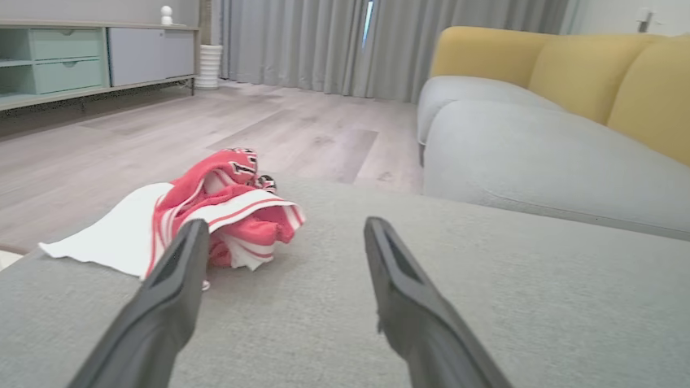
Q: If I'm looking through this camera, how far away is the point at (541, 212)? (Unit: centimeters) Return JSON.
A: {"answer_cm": 68.4}
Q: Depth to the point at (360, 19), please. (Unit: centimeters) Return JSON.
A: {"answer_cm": 360.0}
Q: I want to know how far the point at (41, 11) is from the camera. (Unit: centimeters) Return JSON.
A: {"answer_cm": 190.5}
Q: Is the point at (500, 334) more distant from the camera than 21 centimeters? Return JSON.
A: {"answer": true}
